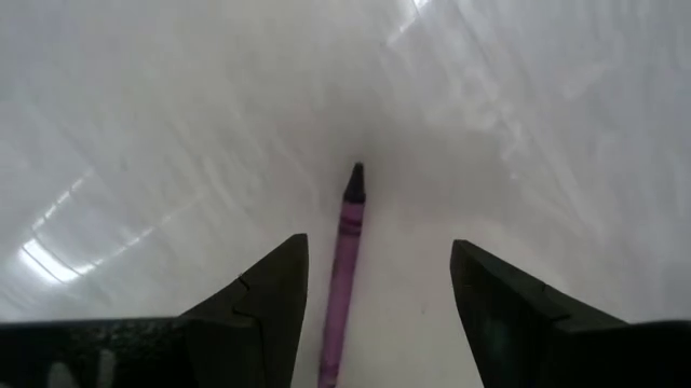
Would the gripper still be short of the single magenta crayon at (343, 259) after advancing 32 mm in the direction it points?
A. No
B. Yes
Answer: A.
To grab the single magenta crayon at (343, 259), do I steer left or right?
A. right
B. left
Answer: B.
